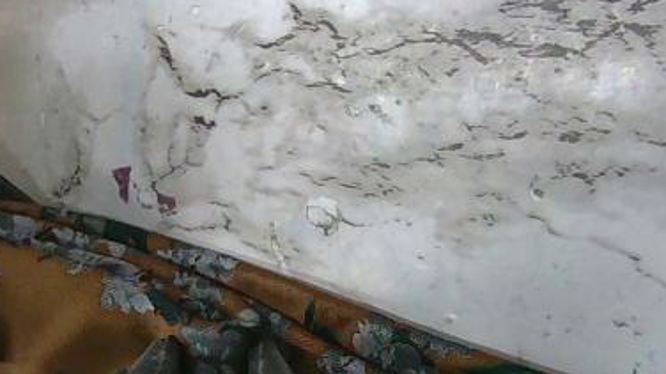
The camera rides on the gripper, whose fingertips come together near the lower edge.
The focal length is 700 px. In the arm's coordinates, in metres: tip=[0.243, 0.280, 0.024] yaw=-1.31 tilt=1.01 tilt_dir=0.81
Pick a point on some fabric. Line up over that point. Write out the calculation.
Fabric: pixel (68, 293)
Where the gripper would land: (221, 358)
Gap right in the picture: about -0.024 m
Gap up in the picture: about 0.015 m
Picture right, in the arm's axes = (cos(yaw), sin(yaw)) = (cos(-1.31), sin(-1.31)) = (0.258, -0.966)
Picture up, in the arm's axes = (-sin(yaw), cos(yaw)) = (0.966, 0.258)
Move = gap right * picture right + gap up * picture up = -0.024 * (0.258, -0.966) + 0.015 * (0.966, 0.258) = (0.008, 0.027) m
Goal = tip + move = (0.243, 0.280) + (0.008, 0.027) = (0.251, 0.307) m
Distance to move = sqrt(0.008^2 + 0.027^2) = 0.028 m
Lined up before the move (within 0.02 m)? 0.028 >= 0.02, so no
